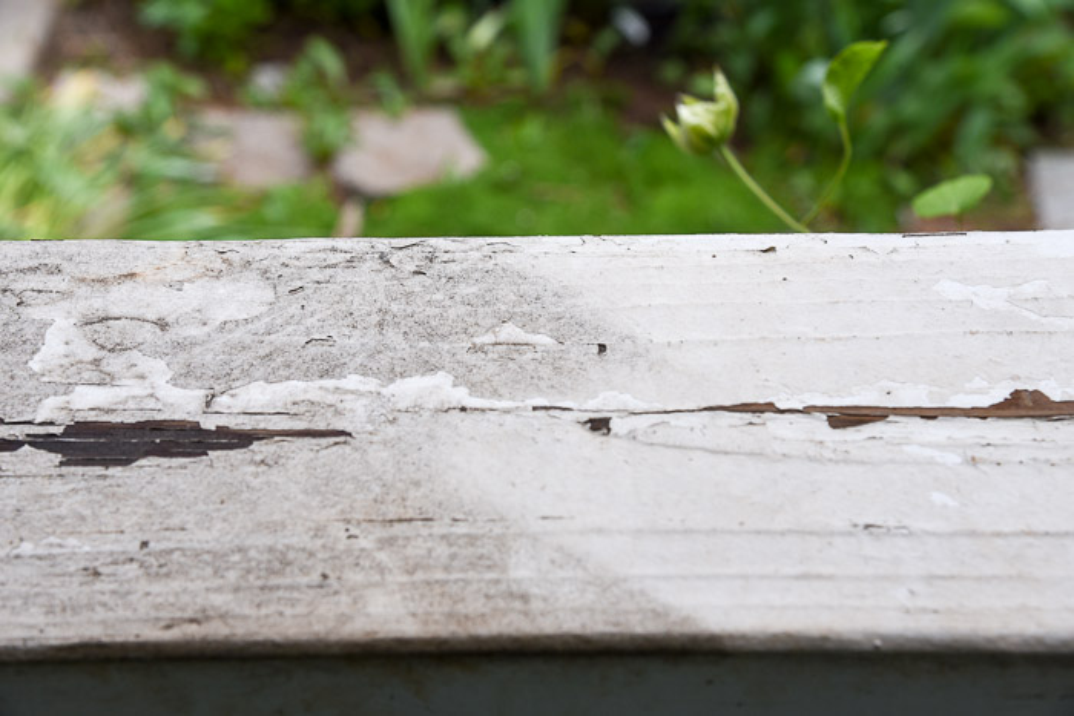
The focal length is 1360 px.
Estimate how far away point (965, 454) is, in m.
0.37
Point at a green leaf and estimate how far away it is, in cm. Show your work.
Position in the image: (952, 197)
Endpoints: (913, 210), (991, 183)
Size in the image = sqrt((991 - 913)^2 + (210 - 183)^2) = 83 px
Real size ≈ 3.1 cm
Distance from the camera = focal length * real size / size in the image = 1360 * 3.1 / 83 = 50.8 cm
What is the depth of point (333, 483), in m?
0.36
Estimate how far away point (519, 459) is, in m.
0.37
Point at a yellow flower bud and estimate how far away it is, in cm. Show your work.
Position in the image: (705, 120)
Endpoints: (678, 144), (734, 92)
Size in the image = sqrt((734 - 678)^2 + (144 - 92)^2) = 76 px
Real size ≈ 2.8 cm
Distance from the camera = focal length * real size / size in the image = 1360 * 2.8 / 76 = 50.1 cm
